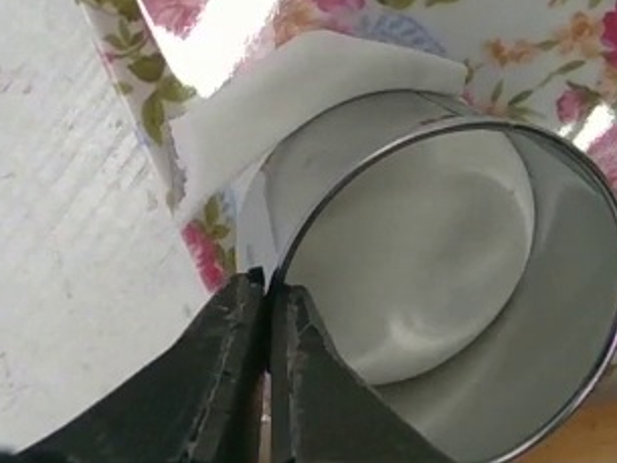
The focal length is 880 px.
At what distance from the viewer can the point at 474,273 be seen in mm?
174

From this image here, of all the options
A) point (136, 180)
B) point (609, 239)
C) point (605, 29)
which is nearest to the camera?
point (609, 239)

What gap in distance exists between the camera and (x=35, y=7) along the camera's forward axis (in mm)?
225

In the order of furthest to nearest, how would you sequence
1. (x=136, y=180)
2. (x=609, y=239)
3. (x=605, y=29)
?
1. (x=136, y=180)
2. (x=605, y=29)
3. (x=609, y=239)

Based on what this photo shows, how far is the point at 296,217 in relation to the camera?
0.15 m

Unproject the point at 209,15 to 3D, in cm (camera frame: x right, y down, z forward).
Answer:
(-2.5, -5.5, 22.1)

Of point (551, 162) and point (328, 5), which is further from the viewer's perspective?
point (328, 5)

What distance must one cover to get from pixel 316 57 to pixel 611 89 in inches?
3.58

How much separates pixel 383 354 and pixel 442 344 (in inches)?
0.48

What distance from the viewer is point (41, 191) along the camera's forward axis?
9.48 inches

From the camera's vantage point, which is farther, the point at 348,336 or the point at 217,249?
the point at 217,249

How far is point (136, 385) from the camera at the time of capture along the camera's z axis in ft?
0.32

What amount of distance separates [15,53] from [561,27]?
5.57 inches

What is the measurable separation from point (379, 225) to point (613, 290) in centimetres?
4.4

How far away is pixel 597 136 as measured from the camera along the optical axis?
0.737 ft

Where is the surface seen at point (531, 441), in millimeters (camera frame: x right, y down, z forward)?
(40, 38, 161)

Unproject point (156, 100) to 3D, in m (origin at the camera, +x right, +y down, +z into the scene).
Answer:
(-0.038, -0.033, 0.221)

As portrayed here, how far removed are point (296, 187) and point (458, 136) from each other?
0.03 meters

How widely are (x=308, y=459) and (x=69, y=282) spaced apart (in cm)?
18.5

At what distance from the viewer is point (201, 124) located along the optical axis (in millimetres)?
167

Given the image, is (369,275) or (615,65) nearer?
(369,275)

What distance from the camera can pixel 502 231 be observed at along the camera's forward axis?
0.17 m

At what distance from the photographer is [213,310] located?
126mm
